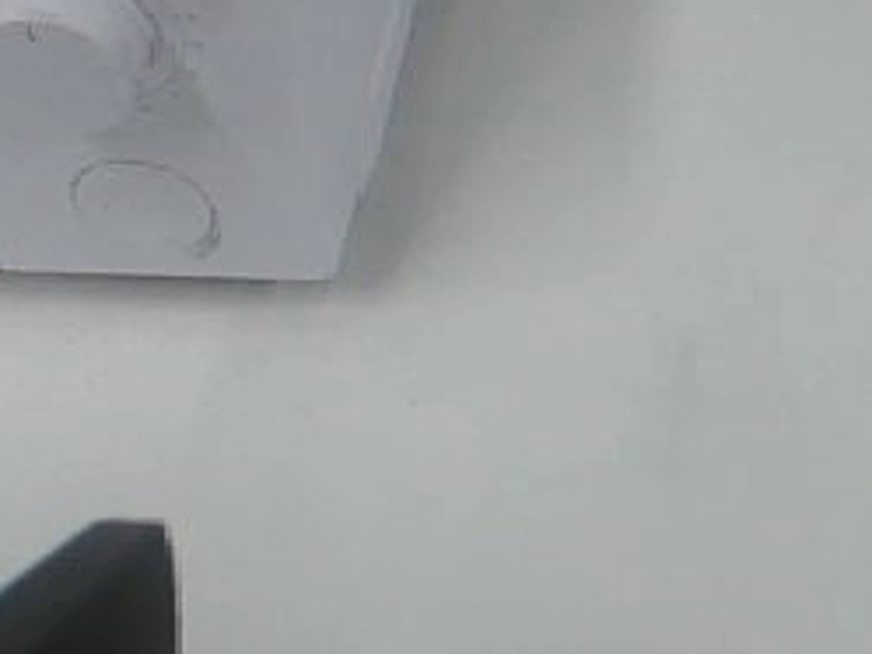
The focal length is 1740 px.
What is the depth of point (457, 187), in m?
0.51
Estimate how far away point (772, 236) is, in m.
0.50
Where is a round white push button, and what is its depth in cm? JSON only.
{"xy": [141, 204], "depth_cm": 45.1}
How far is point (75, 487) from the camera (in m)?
0.45
